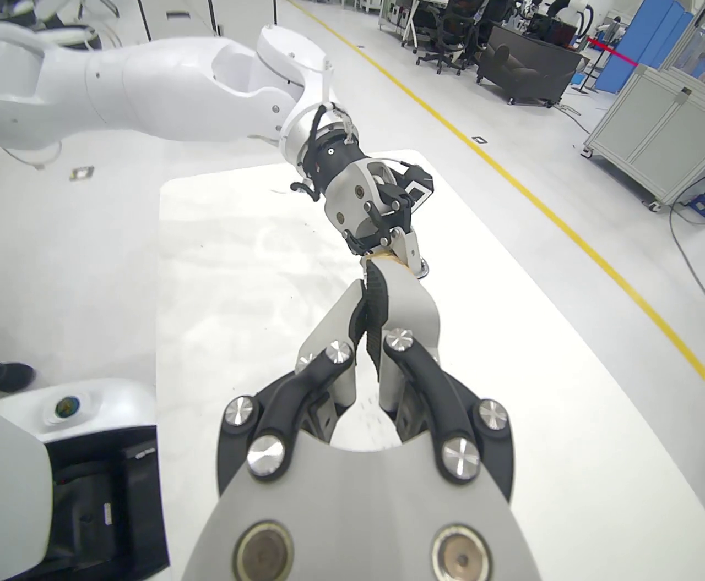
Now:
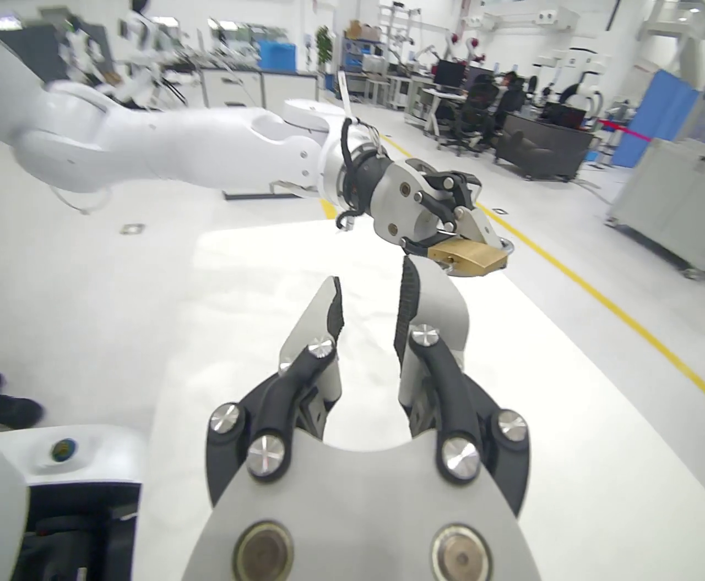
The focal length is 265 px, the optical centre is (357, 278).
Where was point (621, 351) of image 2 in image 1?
[578, 279]
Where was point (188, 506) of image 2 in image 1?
[202, 443]
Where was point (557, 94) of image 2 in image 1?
[547, 5]
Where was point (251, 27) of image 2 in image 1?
out of view
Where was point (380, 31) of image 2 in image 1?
out of view
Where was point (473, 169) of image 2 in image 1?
[453, 89]
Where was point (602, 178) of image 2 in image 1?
[584, 104]
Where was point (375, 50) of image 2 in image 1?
out of view
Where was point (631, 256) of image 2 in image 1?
[600, 188]
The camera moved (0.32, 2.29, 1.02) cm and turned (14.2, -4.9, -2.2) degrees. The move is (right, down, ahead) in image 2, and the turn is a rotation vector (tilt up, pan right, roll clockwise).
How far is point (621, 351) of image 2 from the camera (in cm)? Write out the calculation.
Same point in image 1: (578, 279)
Lens distortion: too large to triangulate
Depth by eye ~ 134.0 cm
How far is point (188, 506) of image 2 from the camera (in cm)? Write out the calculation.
Same point in image 1: (202, 443)
Lens distortion: too large to triangulate
Depth by eye ~ 23.0 cm
